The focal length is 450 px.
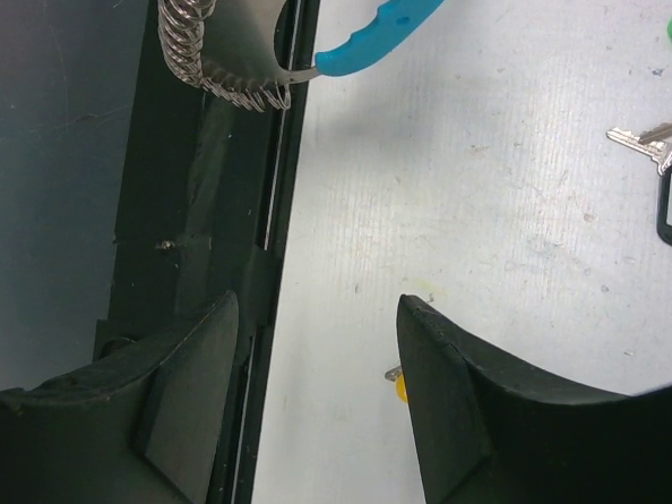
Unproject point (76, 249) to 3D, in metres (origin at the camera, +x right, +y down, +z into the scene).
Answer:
(-0.228, -0.002, 0.382)

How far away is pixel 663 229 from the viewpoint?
0.257 meters

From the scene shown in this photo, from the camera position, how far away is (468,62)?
0.297 meters

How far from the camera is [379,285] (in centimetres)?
30.3

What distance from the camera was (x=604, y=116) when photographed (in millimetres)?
271

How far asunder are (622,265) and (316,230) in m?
0.192

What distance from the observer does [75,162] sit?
390 mm

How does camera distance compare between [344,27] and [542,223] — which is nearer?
[542,223]

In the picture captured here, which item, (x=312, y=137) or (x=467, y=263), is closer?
(x=467, y=263)

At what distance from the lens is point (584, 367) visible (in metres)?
0.264

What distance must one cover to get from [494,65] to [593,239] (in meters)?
0.127

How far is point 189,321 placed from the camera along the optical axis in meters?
0.115

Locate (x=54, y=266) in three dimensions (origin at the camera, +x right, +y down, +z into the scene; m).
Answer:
(-0.251, 0.013, 0.388)

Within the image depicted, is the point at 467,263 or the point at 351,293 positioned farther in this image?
the point at 351,293

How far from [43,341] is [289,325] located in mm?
237

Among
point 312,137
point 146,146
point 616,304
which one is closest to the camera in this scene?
point 616,304

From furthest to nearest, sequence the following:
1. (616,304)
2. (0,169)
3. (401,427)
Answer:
(0,169)
(401,427)
(616,304)

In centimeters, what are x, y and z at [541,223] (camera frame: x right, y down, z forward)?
(12.7, -1.7, 27.7)

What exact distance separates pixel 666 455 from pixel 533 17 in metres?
0.315

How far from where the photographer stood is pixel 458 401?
0.279 feet

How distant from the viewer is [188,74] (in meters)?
0.226

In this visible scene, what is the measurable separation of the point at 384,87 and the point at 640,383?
0.243 m

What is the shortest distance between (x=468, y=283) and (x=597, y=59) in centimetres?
15.8
